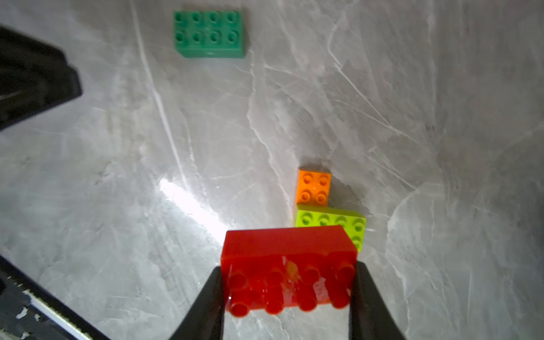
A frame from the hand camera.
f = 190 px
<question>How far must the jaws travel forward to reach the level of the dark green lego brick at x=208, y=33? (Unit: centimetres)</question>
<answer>~14.8 cm</answer>
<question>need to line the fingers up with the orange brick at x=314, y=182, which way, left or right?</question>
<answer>right</answer>
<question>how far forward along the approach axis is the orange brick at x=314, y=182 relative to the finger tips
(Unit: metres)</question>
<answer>~0.104 m</answer>
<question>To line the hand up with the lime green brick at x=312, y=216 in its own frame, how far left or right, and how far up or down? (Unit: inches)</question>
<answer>1.5 in to the right, 1.1 in down</answer>
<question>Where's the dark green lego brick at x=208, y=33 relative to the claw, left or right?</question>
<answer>left</answer>
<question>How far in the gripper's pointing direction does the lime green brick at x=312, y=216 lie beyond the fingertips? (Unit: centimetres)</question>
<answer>~7.8 cm</answer>
